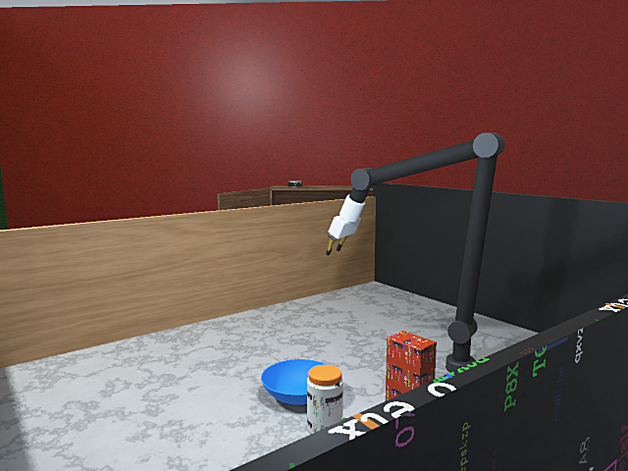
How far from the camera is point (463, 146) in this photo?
1.215 m

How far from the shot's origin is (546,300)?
5.134ft

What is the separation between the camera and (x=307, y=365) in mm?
1281

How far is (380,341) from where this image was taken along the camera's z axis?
1.533 meters

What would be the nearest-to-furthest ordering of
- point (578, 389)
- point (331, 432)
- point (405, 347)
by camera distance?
point (331, 432), point (578, 389), point (405, 347)

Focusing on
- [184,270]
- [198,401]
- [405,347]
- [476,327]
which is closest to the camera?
[405,347]

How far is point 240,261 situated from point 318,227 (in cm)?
37.4

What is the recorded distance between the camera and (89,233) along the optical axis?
145.3 cm

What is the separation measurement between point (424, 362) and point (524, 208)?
2.602 ft

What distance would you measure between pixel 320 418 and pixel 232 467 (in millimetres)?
203

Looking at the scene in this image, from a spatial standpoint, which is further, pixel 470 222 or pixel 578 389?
pixel 470 222

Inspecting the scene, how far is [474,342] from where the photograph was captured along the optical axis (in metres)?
1.522

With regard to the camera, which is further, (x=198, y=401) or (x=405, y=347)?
(x=198, y=401)

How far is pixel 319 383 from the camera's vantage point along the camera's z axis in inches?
39.66

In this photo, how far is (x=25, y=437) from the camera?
3.411 feet

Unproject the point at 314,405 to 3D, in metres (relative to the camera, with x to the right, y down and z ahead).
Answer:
(0.001, 0.363, 1.019)

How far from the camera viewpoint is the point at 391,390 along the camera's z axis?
1117 mm

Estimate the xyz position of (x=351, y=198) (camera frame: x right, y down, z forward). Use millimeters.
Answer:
(112, -109, 1412)

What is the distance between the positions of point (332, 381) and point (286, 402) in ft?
0.635

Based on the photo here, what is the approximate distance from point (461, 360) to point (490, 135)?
603 mm

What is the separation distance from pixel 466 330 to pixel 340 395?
1.435ft

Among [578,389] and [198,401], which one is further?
[198,401]

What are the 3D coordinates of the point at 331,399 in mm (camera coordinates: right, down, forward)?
(36, 347, 1010)
